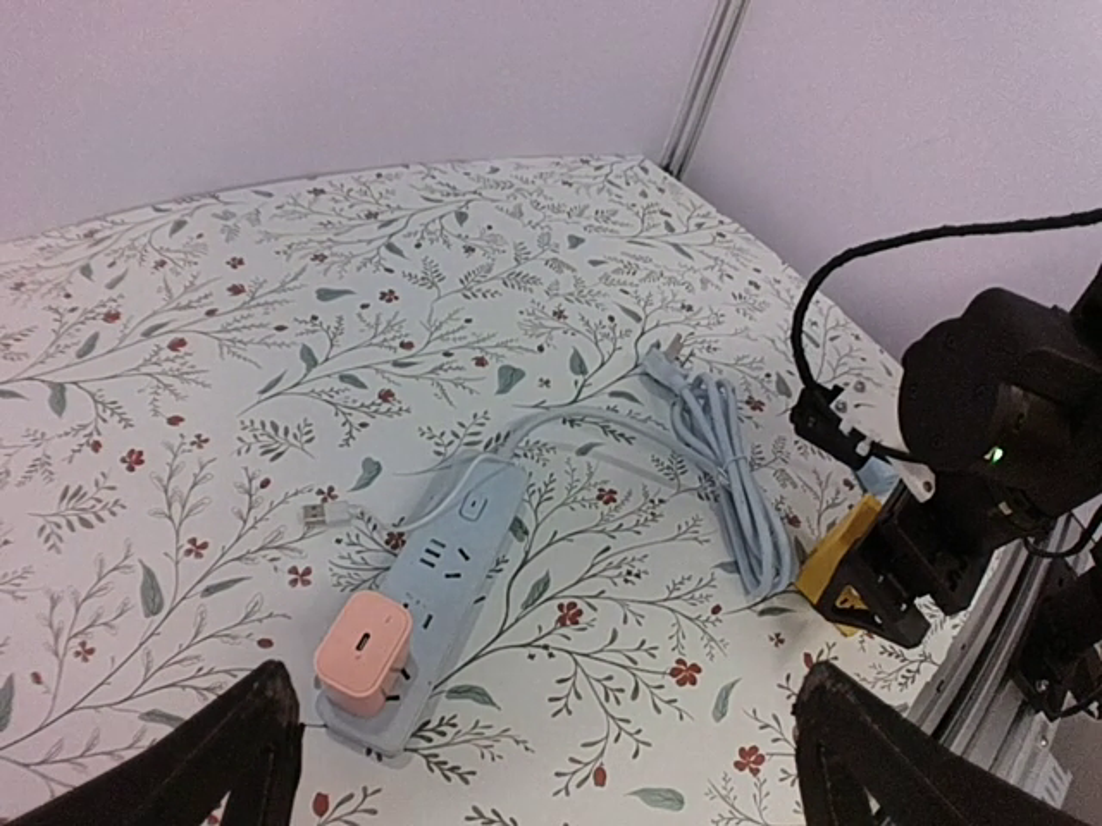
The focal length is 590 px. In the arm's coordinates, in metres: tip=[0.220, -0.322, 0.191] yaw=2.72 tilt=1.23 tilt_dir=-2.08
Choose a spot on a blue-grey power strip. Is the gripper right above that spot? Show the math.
Blue-grey power strip: pixel (438, 577)
Going straight down, the gripper lands at: (442, 803)
Error right in the picture ≈ -0.014 m
Error up in the picture ≈ 0.107 m
Picture right, in the arm's axes = (cos(yaw), sin(yaw)) = (cos(2.72), sin(2.72)) = (-0.912, 0.409)
Picture up, in the arm's axes = (-sin(yaw), cos(yaw)) = (-0.409, -0.912)
Move = error right × picture right + error up × picture up = -0.014 × (-0.912, 0.409) + 0.107 × (-0.409, -0.912) = (-0.031, -0.103) m
Target = tip + move = (0.220, -0.322) + (-0.031, -0.103) = (0.189, -0.425) m
Distance to move = √((-0.031)² + (-0.103)²) = 0.108 m
Lined up (within 0.02 m)? 0.108 ≥ 0.02, so no
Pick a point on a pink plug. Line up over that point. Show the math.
Pink plug: pixel (362, 654)
Going straight down, the gripper lands at: (442, 803)
Error right in the picture ≈ -0.041 m
Error up in the picture ≈ 0.046 m
Picture right, in the arm's axes = (cos(yaw), sin(yaw)) = (cos(2.72), sin(2.72)) = (-0.912, 0.409)
Picture up, in the arm's axes = (-sin(yaw), cos(yaw)) = (-0.409, -0.912)
Move = error right × picture right + error up × picture up = -0.041 × (-0.912, 0.409) + 0.046 × (-0.409, -0.912) = (0.019, -0.059) m
Target = tip + move = (0.220, -0.322) + (0.019, -0.059) = (0.239, -0.381) m
Distance to move = √(0.019² + (-0.059)²) = 0.062 m
Lined up already (within 0.02 m)? 0.062 ≥ 0.02, so no
